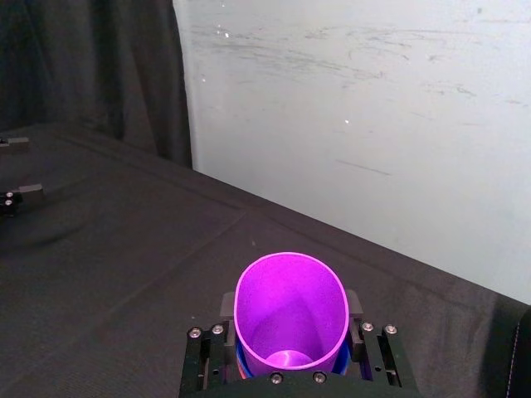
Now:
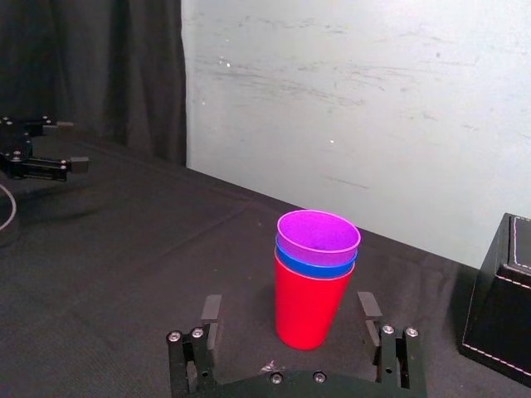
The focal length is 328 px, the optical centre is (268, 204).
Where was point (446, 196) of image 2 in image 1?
[483, 186]
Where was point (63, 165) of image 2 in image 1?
[9, 199]
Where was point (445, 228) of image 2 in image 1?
[479, 221]
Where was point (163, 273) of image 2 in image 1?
[132, 324]
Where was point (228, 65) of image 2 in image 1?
[227, 35]
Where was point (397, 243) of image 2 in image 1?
[419, 264]
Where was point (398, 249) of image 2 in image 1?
[419, 275]
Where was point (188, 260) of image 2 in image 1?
[163, 303]
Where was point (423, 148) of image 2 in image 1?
[456, 129]
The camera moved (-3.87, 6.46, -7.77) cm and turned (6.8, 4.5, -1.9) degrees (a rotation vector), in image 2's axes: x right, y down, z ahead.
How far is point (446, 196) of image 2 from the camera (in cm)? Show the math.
Match in image 1: (483, 186)
Lens distortion: small
Corrected for the turn = (483, 186) rotated by (-6.8, -4.5, 1.9) degrees = (448, 231)
Disparity in y = 231 - 196 = 35 px
Pixels from centre = 231 - 204 = 27 px
Depth = (focal length × move down - pixels from centre × move ahead) / disparity = (328 × 6.46 - 27 × (-7.77)) / 35 = (2118.88 - (-209.79)) / 35 = 2328.67 / 35 = 66.5 cm
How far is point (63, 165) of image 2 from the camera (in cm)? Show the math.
Match in image 1: (9, 199)
Lens distortion: small
Corrected for the turn = (9, 199) rotated by (-6.8, -4.5, 1.9) degrees = (-37, 229)
Disparity in x = -37 - 63 = -100 px
Pixels from centre = -37 - 268 = -305 px
Depth = (focal length × move right - pixels from centre × move ahead) / disparity = (328 × (-3.87) - (-305) × (-7.77)) / (-100) = (-1269.36 - 2369.85) / (-100) = -3639.21 / (-100) = 36.4 cm
